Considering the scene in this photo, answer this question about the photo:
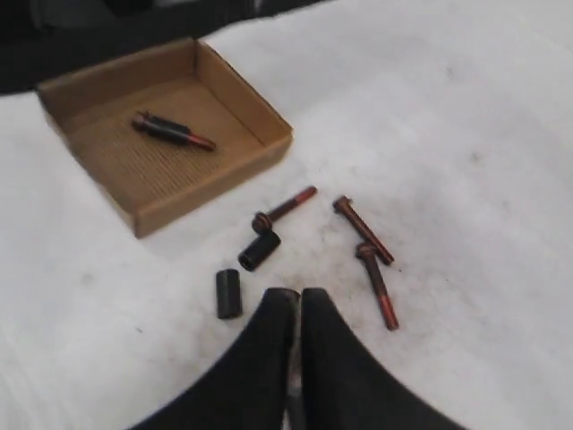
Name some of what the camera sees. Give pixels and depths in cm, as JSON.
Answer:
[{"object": "sleeve", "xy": [228, 293], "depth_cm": 32.0}, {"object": "bolt", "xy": [378, 284], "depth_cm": 35.9}]

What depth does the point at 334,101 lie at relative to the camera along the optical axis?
0.494 m

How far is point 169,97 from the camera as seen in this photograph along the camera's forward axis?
0.439 meters

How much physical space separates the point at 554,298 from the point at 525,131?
220 mm

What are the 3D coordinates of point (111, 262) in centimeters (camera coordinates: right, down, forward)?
(-13.0, 5.0, 32.9)

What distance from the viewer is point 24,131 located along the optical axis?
0.377 m

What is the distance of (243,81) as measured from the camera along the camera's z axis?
1.392ft

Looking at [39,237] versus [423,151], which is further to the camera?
[423,151]

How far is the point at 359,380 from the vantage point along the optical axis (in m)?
0.074

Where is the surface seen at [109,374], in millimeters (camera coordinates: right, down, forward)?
(-114, 114, 285)

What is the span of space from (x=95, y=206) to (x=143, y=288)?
0.081 metres

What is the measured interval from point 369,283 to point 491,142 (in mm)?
257

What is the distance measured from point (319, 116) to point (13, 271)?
31.1 cm

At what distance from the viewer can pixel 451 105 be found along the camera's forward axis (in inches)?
21.13

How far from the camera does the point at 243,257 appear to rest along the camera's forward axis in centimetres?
34.2

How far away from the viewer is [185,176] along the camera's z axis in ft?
1.274

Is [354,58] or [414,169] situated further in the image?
[354,58]

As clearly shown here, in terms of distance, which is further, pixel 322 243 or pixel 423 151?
pixel 423 151
